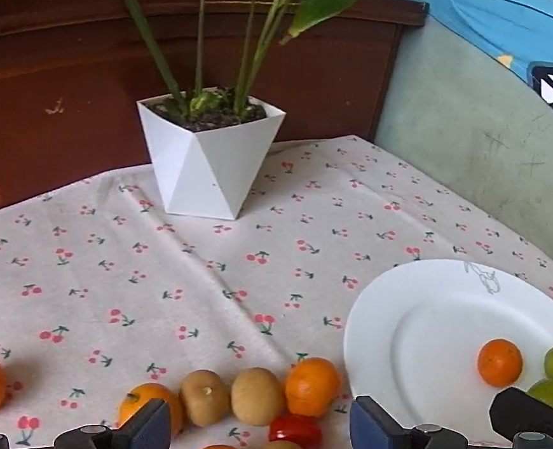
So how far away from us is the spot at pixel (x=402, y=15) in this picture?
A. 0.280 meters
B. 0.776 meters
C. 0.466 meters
C
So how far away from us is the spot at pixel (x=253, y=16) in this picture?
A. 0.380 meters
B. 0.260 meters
A
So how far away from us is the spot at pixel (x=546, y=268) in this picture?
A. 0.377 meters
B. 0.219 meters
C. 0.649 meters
A
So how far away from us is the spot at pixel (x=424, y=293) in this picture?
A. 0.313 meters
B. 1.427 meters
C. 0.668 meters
A
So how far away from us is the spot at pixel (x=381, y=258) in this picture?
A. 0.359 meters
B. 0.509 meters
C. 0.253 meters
A
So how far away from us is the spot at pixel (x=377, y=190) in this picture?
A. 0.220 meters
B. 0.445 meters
B
